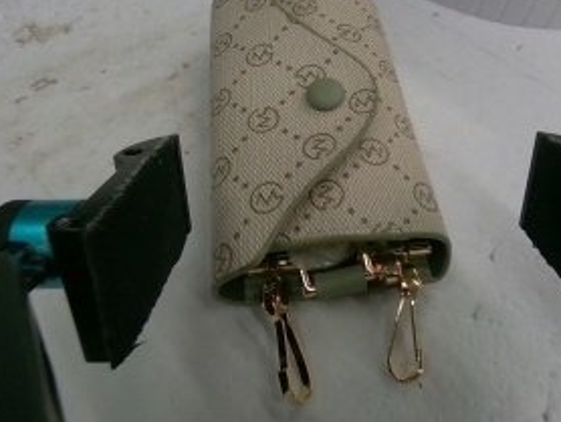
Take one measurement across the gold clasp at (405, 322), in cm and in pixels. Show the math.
Real size ≈ 2.7 cm
Endpoints: (405, 269), (405, 380)
Apparent size = 380 - 269 = 111 px
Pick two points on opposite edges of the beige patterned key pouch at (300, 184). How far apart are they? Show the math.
Real size ≈ 5.6 cm
Endpoints: (212, 186), (427, 183)
Apparent size = sqrt((427 - 212)^2 + (186 - 183)^2) = 215 px
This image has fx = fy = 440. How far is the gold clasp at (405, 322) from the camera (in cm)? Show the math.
Depth = focal length * real size / apparent size = 440 * 2.7 / 111 = 10.7 cm
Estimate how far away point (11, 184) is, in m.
0.133
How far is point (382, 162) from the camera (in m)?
0.113
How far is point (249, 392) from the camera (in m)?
0.104
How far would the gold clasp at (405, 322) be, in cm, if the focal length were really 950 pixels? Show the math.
Depth = focal length * real size / apparent size = 950 * 2.7 / 111 = 23.1 cm
